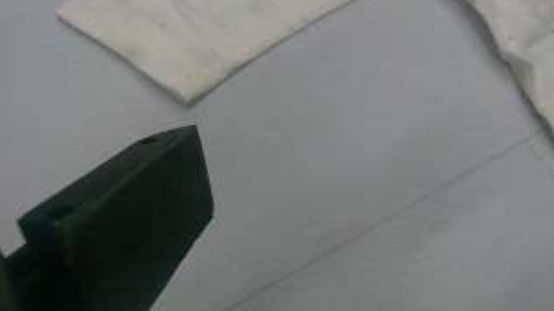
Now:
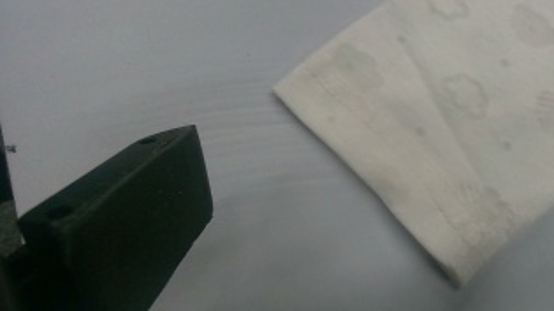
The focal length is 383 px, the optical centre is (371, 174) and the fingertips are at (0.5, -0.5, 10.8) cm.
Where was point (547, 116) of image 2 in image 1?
[253, 7]
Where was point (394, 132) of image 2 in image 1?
[142, 26]
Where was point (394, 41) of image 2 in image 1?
out of view
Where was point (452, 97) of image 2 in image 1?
[186, 4]
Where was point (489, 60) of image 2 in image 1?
out of view
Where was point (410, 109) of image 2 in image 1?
[154, 13]
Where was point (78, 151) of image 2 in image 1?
out of view
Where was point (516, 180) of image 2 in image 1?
[229, 42]
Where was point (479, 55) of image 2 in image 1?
out of view
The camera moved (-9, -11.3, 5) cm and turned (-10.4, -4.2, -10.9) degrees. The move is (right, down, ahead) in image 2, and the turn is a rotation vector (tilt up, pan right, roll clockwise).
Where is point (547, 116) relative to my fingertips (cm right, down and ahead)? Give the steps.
In image 1: (253, 7)
Lens distortion: small
Corrected for the turn = (253, 7) rotated by (10.4, 4.2, 10.9) degrees = (315, -99)
Parallax in x = 315 - 547 = -232 px
Pixels from centre = 315 - 371 = -56 px
Depth = (focal length * move right - pixels from centre * move ahead) / parallax = (383 * (-9) - (-56) * 5) / (-232) = (-3447 - (-280)) / (-232) = -3167 / (-232) = 13.7 cm
Right of the camera = (x - centre x) * depth / focal length = (547 - 371) * 13.7 / 383 = 6.3 cm
Down from the camera = (y - centre y) * depth / focal length = (116 - 174) * 13.7 / 383 = -2.1 cm
Offset = (right, down, depth) - fingertips = (6.3, -2.1, 13.7) - (0.5, -0.5, 10.8) = (5.8, -1.6, 2.9) cm
Between the fingers? no
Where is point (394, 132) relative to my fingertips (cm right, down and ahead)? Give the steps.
In image 1: (142, 26)
Lens distortion: small
Corrected for the turn = (142, 26) rotated by (10.4, 4.2, 10.9) degrees = (198, -95)
Parallax in y = -95 - 132 = -227 px
Pixels from centre = -95 - 174 = -269 px
Depth = (focal length * move down - pixels from centre * move ahead) / parallax = (383 * (-11.3) - (-269) * 5) / (-227) = (-4327.9 - (-1345)) / (-227) = -2982.9 / (-227) = 13.1 cm
Right of the camera = (x - centre x) * depth / focal length = (394 - 371) * 13.1 / 383 = 0.8 cm
Down from the camera = (y - centre y) * depth / focal length = (132 - 174) * 13.1 / 383 = -1.4 cm
Offset = (right, down, depth) - fingertips = (0.8, -1.4, 13.1) - (0.5, -0.5, 10.8) = (0.3, -0.9, 2.3) cm
Between the fingers? no
